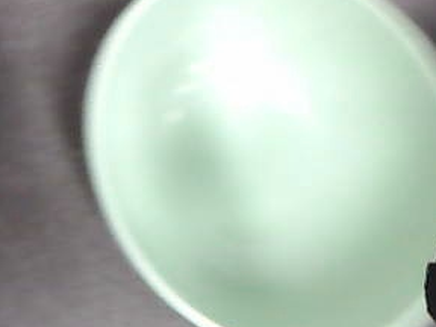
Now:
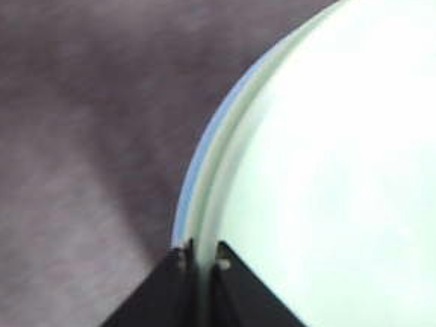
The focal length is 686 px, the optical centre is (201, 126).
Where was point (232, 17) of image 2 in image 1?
out of view
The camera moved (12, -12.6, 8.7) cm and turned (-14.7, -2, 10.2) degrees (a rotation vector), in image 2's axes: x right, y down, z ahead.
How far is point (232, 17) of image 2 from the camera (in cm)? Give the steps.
Match in image 1: out of view, so can't triangulate
Estimated depth ≈ 22.8 cm
